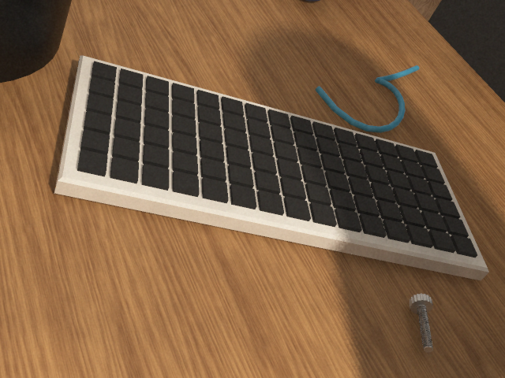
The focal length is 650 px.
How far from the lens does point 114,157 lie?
1.277ft

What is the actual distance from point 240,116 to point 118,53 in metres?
0.110

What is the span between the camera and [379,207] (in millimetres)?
460

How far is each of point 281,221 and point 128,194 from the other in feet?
0.321

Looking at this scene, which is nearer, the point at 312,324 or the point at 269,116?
the point at 312,324

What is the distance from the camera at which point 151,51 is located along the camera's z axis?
1.707 ft

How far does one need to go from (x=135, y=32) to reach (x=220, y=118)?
0.420 ft

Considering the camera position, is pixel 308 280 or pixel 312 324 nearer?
pixel 312 324

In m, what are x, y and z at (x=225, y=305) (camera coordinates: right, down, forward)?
(-0.015, 0.065, 0.364)

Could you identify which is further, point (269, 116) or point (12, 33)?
point (269, 116)

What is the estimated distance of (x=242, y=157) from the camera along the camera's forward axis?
1.439 feet

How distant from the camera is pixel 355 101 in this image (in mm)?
594

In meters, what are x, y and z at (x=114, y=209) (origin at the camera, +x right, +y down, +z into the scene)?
(-0.081, 0.012, 0.383)

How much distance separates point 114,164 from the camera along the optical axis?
0.385 meters

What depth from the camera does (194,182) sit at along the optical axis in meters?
0.401

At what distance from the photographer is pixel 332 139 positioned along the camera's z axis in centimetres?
50.1

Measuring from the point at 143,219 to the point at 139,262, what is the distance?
1.33 inches
